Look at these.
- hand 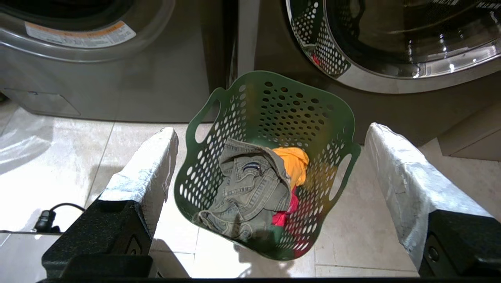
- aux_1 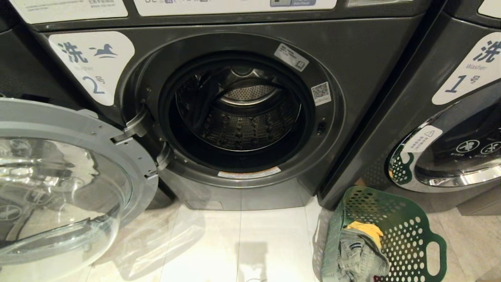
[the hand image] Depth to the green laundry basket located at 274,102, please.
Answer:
around 67.6 cm
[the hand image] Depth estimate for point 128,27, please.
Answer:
around 56.1 cm
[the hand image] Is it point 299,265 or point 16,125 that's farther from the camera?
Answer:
point 16,125
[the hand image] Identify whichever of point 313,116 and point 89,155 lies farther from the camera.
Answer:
point 89,155
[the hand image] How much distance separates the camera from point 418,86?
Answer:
around 56.2 cm
